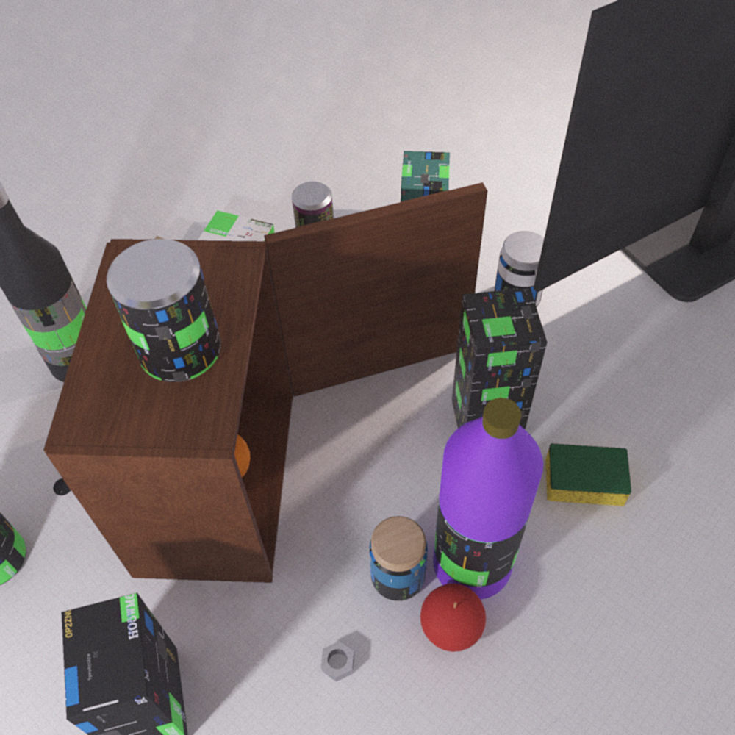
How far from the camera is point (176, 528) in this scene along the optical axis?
807mm

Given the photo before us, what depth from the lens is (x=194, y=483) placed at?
0.728 meters

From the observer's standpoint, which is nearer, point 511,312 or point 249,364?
point 511,312

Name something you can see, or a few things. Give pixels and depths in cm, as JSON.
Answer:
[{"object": "box", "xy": [497, 352], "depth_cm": 84.6}, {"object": "can", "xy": [165, 309], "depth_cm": 65.0}]

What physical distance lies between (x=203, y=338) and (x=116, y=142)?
77.7 cm

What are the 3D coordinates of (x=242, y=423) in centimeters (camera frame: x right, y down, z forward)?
(-15.5, 6.9, 102.7)

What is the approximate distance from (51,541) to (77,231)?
1.628 ft

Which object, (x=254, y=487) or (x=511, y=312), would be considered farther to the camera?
(x=254, y=487)

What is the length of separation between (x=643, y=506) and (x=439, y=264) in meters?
0.364

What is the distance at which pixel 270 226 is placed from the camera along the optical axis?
47.17 inches

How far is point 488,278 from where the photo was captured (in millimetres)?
1164

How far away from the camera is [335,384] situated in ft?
3.482

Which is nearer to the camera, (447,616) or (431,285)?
(447,616)

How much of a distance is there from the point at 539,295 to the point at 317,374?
0.316 m

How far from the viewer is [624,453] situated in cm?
95.8

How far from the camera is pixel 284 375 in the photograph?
1.008m

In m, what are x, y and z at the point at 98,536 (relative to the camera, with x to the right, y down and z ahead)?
(-0.309, 0.193, 0.955)

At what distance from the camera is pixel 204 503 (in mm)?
759
